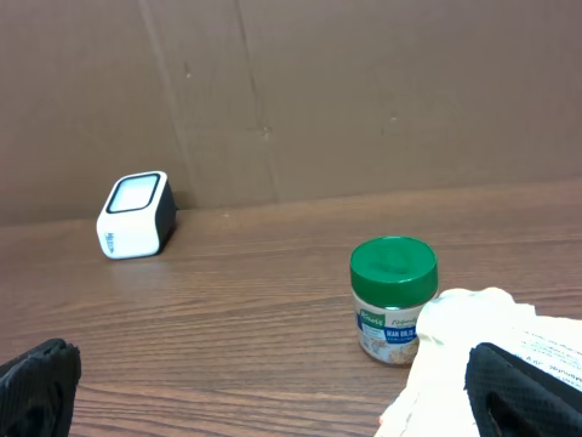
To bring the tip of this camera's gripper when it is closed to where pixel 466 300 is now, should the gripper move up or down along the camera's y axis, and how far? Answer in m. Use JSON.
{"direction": "down", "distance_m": 0.024}

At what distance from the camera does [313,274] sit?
45.2 cm

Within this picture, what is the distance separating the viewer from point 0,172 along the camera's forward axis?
768mm

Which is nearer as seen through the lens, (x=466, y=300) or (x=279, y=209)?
(x=466, y=300)

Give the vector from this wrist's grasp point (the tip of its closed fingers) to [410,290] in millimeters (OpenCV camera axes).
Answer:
(88, 17, 189)

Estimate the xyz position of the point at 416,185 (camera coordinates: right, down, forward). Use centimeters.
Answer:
(19.3, -5.1, 61.1)

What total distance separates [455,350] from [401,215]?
310mm

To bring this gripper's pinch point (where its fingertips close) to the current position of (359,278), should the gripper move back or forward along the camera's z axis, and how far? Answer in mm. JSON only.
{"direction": "forward", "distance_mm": 202}

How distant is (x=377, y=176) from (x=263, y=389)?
0.393 m

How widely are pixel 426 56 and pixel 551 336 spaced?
409 millimetres

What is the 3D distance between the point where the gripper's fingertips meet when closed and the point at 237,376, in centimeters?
26.4

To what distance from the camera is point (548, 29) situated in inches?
19.30

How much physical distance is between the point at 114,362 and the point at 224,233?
25.5 centimetres

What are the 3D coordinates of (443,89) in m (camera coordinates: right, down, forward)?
(0.209, -0.177, 0.543)

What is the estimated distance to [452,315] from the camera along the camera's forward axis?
0.889ft

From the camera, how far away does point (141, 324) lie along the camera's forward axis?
422 millimetres

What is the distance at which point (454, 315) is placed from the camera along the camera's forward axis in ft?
0.888

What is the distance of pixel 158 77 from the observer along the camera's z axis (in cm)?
60.8

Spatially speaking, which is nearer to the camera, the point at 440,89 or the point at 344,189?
the point at 440,89

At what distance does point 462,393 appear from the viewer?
0.229 m

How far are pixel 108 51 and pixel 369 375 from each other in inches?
23.42

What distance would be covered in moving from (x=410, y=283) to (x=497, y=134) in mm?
379

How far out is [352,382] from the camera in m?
0.310

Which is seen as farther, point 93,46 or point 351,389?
point 93,46

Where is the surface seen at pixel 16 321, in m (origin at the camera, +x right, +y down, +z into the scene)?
(-0.335, 0.125, 0.467)

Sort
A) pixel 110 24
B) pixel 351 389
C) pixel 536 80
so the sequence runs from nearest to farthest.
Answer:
pixel 351 389, pixel 536 80, pixel 110 24

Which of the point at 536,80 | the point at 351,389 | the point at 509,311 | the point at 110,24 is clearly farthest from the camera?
the point at 110,24
